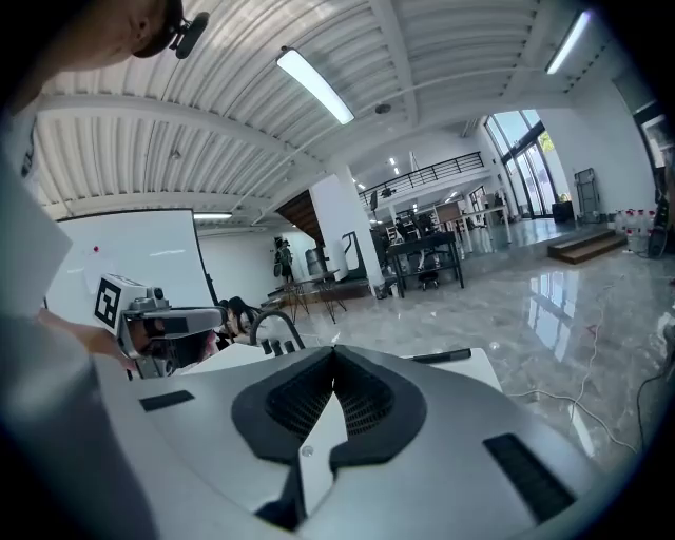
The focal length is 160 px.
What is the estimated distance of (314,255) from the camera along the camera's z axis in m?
4.844

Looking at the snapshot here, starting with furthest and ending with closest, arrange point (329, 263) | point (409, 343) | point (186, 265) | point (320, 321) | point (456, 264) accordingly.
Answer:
point (329, 263), point (320, 321), point (456, 264), point (409, 343), point (186, 265)

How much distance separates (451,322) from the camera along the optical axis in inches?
55.64

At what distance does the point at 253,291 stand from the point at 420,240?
14.423 ft

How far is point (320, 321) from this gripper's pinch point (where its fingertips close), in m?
2.690

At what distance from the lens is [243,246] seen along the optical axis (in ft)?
14.127

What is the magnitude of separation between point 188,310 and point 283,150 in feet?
8.996

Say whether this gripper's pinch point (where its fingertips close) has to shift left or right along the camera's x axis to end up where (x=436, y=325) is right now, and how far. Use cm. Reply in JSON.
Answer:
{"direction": "right", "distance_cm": 108.6}

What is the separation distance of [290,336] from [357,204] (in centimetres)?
260.7

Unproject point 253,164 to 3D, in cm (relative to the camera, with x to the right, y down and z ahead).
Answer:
(-141.3, -176.6, 232.9)

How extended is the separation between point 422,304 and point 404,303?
0.958 feet

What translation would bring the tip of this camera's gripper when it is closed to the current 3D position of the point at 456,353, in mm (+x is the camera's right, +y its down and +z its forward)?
(398, 233, 298)

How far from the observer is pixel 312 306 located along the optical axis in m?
3.580

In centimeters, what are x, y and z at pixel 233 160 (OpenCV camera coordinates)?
(-162.8, -168.4, 204.1)

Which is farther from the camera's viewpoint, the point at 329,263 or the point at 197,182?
the point at 329,263

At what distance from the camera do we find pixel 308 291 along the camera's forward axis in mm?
3942

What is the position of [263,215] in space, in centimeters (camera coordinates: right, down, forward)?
(-195.2, -135.6, 403.0)

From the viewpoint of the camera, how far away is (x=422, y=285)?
252.6cm

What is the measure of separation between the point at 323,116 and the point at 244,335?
10.752 ft

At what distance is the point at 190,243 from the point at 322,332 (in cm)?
190.7

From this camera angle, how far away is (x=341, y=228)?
389.5 centimetres

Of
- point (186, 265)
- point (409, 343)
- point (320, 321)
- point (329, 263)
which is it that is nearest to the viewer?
point (186, 265)

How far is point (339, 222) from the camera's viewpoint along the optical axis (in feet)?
12.732

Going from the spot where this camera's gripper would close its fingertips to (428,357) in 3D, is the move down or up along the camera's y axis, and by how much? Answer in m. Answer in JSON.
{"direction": "down", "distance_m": 0.253}

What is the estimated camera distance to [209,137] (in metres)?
1.392

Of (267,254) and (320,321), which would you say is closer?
(320,321)

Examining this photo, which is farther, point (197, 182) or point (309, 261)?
point (309, 261)
